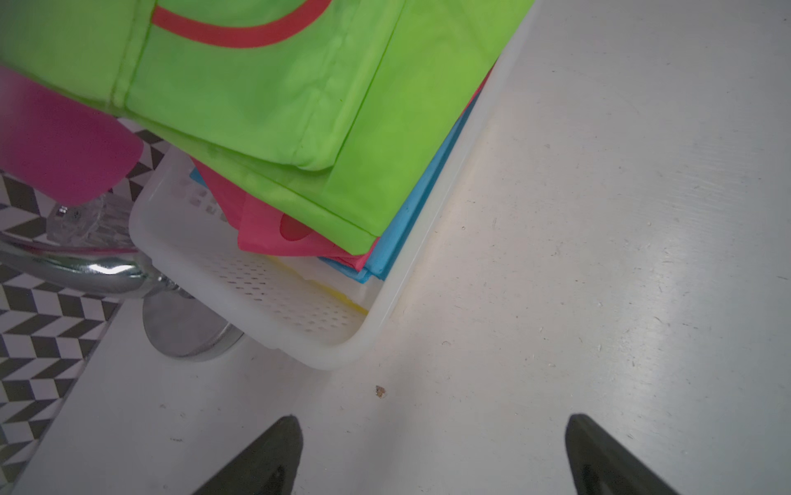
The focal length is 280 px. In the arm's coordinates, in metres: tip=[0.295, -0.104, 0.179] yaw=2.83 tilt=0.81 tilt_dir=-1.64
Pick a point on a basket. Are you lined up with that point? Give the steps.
Basket: pixel (338, 358)
Spot straight below the gripper: (452, 373)
Gap right in the image ≈ -0.063 m
Gap up in the image ≈ 0.014 m
Image right, in the arm's axes = (cos(yaw), sin(yaw)) = (cos(2.83), sin(2.83)) = (-0.952, 0.307)
Image up, in the arm's axes = (-sin(yaw), cos(yaw)) = (-0.307, -0.952)
Move = gap right · image right + gap up · image up = -0.063 · (-0.952, 0.307) + 0.014 · (-0.307, -0.952) = (0.056, -0.033) m
New position = tip + move = (0.295, -0.104) + (0.056, -0.033) = (0.351, -0.137) m
Length of the move = √(0.056² + (-0.033)²) = 0.065 m
Lined up (within 0.02 m)? 0.065 ≥ 0.02, so no
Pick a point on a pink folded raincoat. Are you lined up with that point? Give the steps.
Pink folded raincoat: pixel (274, 241)
Spot straight below the gripper: (452, 373)
Gap right in the image ≈ -0.102 m
Gap up in the image ≈ 0.084 m
Image right, in the arm's axes = (cos(yaw), sin(yaw)) = (cos(2.83), sin(2.83)) = (-0.952, 0.307)
Image up, in the arm's axes = (-sin(yaw), cos(yaw)) = (-0.307, -0.952)
Move = gap right · image right + gap up · image up = -0.102 · (-0.952, 0.307) + 0.084 · (-0.307, -0.952) = (0.071, -0.111) m
New position = tip + move = (0.295, -0.104) + (0.071, -0.111) = (0.366, -0.215) m
Length of the move = √(0.071² + (-0.111)²) = 0.132 m
Lined up (within 0.02 m)? 0.132 ≥ 0.02, so no
